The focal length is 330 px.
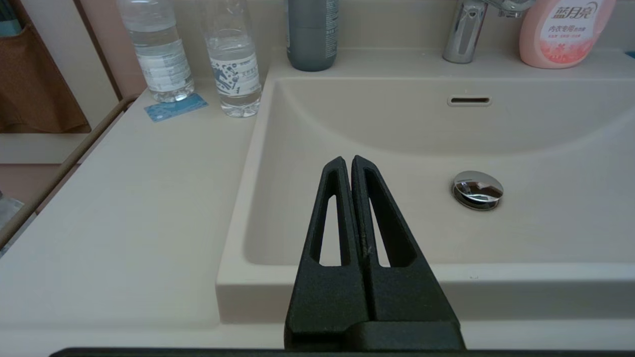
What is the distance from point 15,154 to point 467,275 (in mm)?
834

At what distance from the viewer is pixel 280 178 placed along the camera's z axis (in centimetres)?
34.9

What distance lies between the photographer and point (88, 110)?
2.003ft

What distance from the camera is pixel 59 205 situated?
0.34m

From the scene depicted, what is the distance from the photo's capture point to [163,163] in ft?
1.30

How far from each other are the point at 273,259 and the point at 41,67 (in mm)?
545

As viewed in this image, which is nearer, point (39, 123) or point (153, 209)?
point (153, 209)

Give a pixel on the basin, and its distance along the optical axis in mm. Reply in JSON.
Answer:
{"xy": [399, 148], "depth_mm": 506}

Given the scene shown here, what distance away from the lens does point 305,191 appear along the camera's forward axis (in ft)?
1.32

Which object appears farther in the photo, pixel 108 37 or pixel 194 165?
pixel 108 37

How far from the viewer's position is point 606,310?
0.25m

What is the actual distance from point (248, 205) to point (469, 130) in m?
0.39

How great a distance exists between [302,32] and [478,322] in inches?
15.45

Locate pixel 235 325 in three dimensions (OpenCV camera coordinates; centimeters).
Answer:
(-6.4, 11.5, 25.2)

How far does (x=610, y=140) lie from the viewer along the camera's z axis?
48.0 cm

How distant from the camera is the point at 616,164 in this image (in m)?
0.46

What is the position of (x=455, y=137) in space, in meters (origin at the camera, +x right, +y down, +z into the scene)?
(0.212, -0.063, 0.499)

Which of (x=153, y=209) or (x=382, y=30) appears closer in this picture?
(x=153, y=209)
